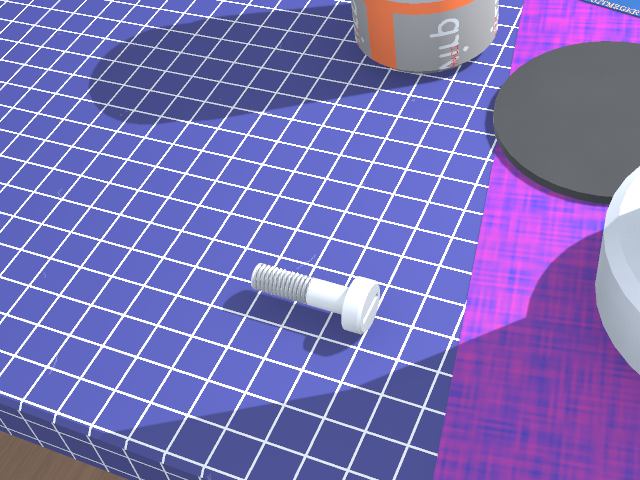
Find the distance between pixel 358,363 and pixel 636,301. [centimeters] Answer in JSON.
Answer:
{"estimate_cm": 9.2}
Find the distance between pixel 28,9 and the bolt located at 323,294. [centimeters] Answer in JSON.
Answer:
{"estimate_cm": 26.4}
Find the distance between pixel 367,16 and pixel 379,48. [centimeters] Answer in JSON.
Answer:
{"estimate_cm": 1.5}
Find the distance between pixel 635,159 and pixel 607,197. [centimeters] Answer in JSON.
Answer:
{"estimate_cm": 2.3}
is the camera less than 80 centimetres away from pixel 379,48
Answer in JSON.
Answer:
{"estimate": true}
